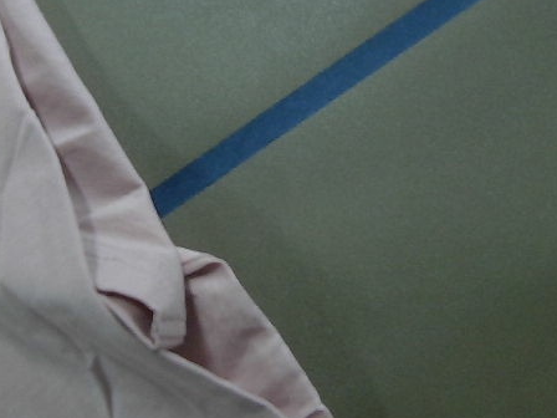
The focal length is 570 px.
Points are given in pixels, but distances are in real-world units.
From the spot at (295, 195), how far is the spot at (362, 154)?
Approximately 1.0 in
Any idea how far the spot at (116, 278) is from the spot at (215, 372)?
Approximately 1.6 in
how far between the spot at (525, 340) and the spot at (547, 105)
Approximately 2.7 in
What's the camera depth reading for the spot at (116, 278)?
Approximately 6.7 in
How far away from the viewer does the spot at (389, 42) sit?
Approximately 7.1 in
